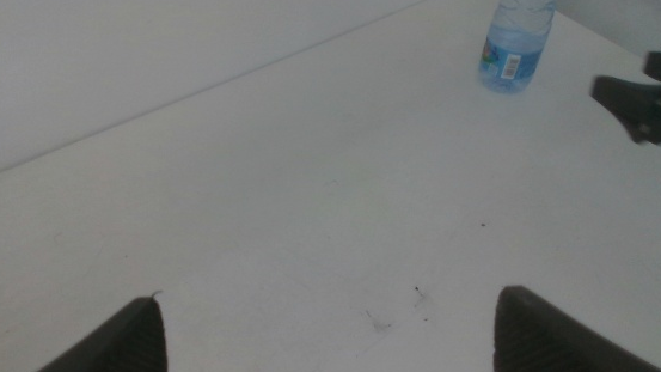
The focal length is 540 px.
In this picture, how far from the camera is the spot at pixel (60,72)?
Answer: 54.5 cm
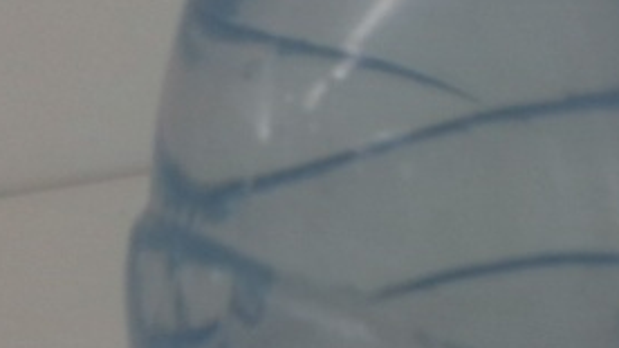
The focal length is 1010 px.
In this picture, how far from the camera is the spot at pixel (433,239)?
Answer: 29.6 cm
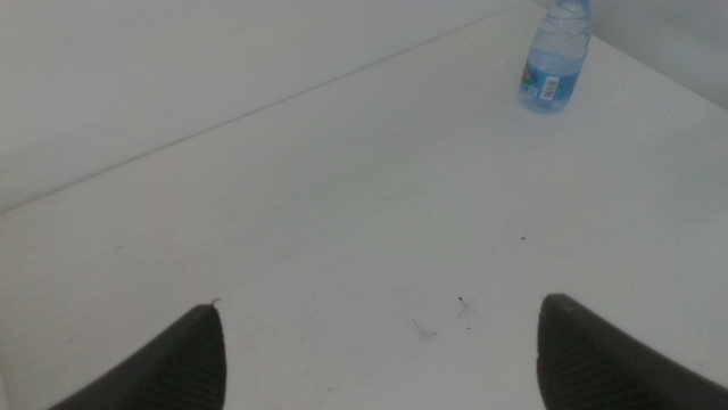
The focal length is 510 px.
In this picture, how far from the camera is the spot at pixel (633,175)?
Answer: 58.7 cm
